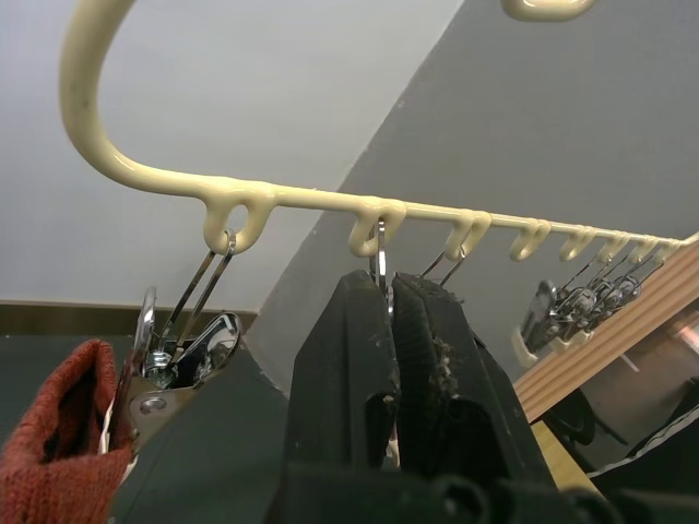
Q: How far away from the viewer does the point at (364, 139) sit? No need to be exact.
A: About 93 cm from the camera.
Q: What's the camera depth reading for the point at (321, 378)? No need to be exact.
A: About 7 cm.
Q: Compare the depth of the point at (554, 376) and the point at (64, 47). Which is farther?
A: The farther one is the point at (554, 376).
